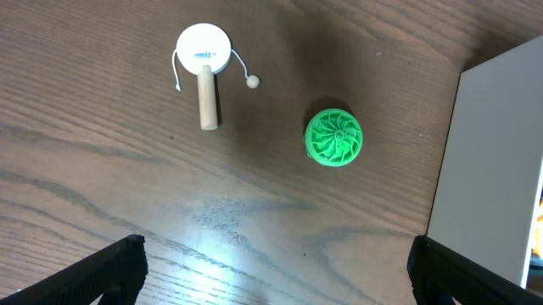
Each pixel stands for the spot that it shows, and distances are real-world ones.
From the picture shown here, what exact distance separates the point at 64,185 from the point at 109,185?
39 mm

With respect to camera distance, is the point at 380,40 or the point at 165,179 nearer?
the point at 165,179

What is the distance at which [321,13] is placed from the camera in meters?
0.277

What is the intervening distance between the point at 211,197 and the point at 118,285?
0.176 m

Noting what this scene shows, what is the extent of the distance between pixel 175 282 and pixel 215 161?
0.384 feet

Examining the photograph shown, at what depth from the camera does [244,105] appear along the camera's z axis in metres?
0.266

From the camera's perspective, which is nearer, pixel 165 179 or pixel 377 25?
pixel 165 179

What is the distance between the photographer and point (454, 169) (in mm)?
254

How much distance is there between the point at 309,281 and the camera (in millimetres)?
259

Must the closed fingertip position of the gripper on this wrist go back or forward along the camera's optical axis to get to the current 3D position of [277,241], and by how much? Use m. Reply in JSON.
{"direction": "forward", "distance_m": 0.164}

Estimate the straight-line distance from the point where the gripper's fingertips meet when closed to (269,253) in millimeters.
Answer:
174

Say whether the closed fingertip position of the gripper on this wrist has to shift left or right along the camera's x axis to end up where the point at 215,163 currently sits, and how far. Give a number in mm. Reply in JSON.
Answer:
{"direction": "left", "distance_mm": 54}

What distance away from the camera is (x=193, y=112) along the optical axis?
0.859 ft

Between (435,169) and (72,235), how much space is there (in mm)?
351

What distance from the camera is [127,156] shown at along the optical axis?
25.5 cm

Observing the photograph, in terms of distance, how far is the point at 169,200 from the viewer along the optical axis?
0.255 m

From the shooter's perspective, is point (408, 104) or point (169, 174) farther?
point (408, 104)

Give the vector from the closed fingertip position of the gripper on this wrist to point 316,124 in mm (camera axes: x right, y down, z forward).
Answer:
(39, -58, 148)

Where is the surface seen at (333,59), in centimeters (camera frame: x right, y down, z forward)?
(5.9, -9.3, 27.5)

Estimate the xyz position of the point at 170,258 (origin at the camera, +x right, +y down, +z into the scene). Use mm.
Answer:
(-96, 98, 252)

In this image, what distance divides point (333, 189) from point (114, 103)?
0.223 meters

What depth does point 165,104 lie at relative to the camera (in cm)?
26.1

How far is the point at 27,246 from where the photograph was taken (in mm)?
245

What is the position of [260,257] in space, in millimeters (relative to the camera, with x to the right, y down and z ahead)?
(-12, 98, 258)

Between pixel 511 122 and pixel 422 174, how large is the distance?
87mm
